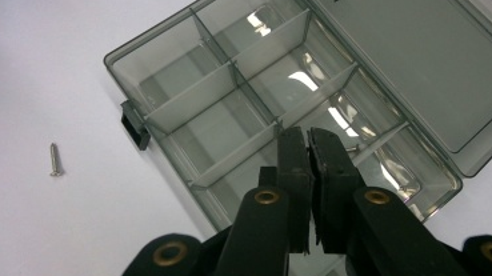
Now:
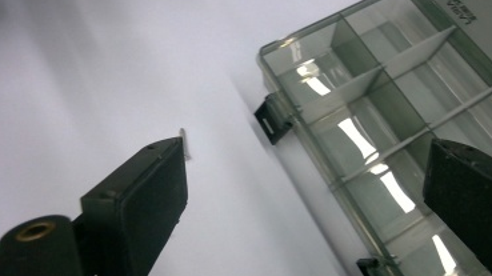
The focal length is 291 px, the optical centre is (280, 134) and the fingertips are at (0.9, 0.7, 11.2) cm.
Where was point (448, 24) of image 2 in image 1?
[305, 7]
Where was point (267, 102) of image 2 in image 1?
[123, 110]
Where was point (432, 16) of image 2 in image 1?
out of view
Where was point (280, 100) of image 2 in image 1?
[131, 110]
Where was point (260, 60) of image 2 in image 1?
[107, 70]
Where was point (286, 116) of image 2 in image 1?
[139, 125]
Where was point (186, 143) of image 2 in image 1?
[58, 159]
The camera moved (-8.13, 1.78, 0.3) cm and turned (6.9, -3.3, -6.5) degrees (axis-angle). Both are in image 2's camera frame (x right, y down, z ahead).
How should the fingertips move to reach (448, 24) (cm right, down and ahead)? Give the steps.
Same point in image 1: (305, 7)
Lens distortion: small
With the camera's turn undone = (305, 7) rotated by (-6.9, 3.3, 6.5) degrees = (332, 50)
Disparity in x = 332 - 448 = -116 px
Pixels from centre = 332 - 280 = 52 px
Depth = (focal length · move right - pixels from centre · move ahead) / disparity = (291 · (-8.13) - 52 · 0.3) / (-116) = (-2365.83 - 15.6) / (-116) = -2381.43 / (-116) = 20.5 cm
Right of the camera = (x - centre x) · depth / focal length = (448 - 280) · 20.5 / 291 = 11.8 cm
Down from the camera = (y - centre y) · depth / focal length = (24 - 134) · 20.5 / 291 = -7.7 cm
Offset = (right, down, depth) - fingertips = (11.8, -7.7, 20.5) - (0.9, 0.7, 11.2) = (10.9, -8.4, 9.3) cm
Is that point where the fingertips would close? no
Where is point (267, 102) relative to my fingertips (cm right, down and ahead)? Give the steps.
Same point in image 1: (123, 110)
Lens distortion: small
With the camera's turn undone = (123, 110) rotated by (-6.9, 3.3, 6.5) degrees = (146, 129)
Disparity in x = 146 - 267 = -121 px
Pixels from centre = 146 - 280 = -134 px
Depth = (focal length · move right - pixels from centre · move ahead) / disparity = (291 · (-8.13) - (-134) · 0.3) / (-121) = (-2365.83 - (-40.2)) / (-121) = -2325.63 / (-121) = 19.2 cm
Right of the camera = (x - centre x) · depth / focal length = (267 - 280) · 19.2 / 291 = -0.9 cm
Down from the camera = (y - centre y) · depth / focal length = (102 - 134) · 19.2 / 291 = -2.1 cm
Offset = (right, down, depth) - fingertips = (-0.9, -2.1, 19.2) - (0.9, 0.7, 11.2) = (-1.8, -2.8, 8.0) cm
Is that point where the fingertips would close? no
